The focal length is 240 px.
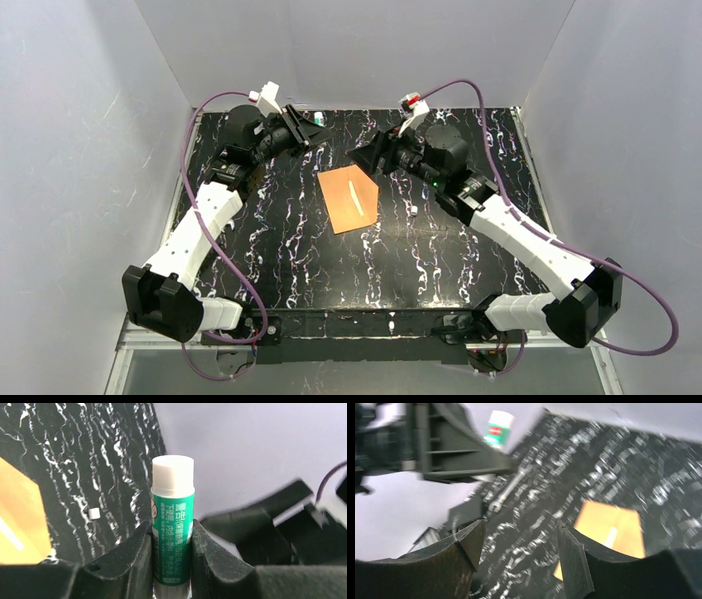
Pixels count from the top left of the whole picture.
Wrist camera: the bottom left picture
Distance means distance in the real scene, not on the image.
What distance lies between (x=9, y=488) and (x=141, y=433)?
417mm

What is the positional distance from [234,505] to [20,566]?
0.785m

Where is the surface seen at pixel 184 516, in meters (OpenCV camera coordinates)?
(0.005, 0.007, 0.108)

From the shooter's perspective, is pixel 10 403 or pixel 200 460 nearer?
pixel 10 403

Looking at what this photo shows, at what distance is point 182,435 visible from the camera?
0.817 metres

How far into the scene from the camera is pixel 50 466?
0.448 meters

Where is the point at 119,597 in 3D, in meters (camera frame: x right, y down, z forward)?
(-0.012, 0.022, 0.055)

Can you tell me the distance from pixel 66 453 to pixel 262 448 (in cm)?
52.8

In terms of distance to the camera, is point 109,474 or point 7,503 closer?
point 7,503

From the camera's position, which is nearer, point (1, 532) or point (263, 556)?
point (263, 556)

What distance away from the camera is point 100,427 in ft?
1.876

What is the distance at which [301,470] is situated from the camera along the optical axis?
667 mm

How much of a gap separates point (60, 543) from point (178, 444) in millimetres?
529

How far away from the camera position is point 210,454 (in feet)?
2.582

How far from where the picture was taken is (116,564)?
0.259 ft

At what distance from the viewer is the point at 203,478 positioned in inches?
32.24

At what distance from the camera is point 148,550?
0.104m
